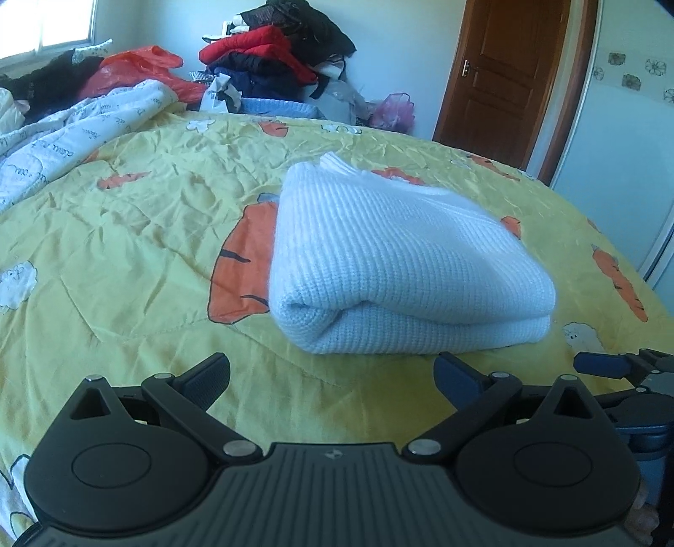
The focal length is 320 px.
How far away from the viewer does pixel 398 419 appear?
170mm

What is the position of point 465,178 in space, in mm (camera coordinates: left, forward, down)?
(-264, 560, -198)

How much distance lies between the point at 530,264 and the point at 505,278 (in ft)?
0.108

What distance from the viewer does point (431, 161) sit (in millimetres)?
599

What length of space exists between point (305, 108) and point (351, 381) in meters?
0.875

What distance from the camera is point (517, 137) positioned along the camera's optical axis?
2.056 m

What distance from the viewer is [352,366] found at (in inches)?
7.72

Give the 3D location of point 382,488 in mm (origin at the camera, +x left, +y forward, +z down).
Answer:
(-9, 48, 39)

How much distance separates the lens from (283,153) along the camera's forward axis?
48.0 cm

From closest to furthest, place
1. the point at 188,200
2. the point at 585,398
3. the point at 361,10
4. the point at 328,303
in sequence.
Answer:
the point at 585,398, the point at 328,303, the point at 188,200, the point at 361,10

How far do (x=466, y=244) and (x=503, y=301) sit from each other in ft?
0.201

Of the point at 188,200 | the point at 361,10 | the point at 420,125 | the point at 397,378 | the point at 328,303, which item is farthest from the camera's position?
the point at 420,125

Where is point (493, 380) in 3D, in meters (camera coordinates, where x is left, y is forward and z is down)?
(-0.054, 0.091, 0.034)

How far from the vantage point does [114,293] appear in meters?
0.197

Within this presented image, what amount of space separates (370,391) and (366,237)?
94mm

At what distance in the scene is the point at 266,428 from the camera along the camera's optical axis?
15.3 centimetres

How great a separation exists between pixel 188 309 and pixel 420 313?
0.156 metres

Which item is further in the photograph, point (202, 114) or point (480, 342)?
point (202, 114)

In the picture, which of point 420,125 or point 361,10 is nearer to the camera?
point 361,10

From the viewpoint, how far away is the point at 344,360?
199 millimetres

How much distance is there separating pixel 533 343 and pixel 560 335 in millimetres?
55

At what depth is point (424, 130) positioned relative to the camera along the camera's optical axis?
2.172m

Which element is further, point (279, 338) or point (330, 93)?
point (330, 93)
